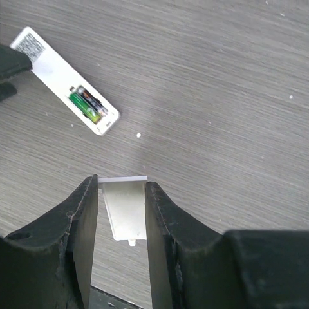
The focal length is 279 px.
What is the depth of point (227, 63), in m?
0.313
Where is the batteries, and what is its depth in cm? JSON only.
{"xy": [87, 104], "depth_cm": 31.2}
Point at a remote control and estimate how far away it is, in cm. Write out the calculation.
Location: (65, 80)
Edges: (17, 36), (111, 126)
Span in pixels = sqrt((111 - 17)^2 + (126 - 36)^2) = 130 px
Real span ≈ 15.1 cm
Distance = focal length * real span / span in pixels = 279 * 15.1 / 130 = 32.4 cm
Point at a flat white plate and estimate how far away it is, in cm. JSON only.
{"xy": [126, 209], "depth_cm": 16.2}
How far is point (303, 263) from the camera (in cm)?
3.2
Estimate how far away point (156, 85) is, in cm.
32.2
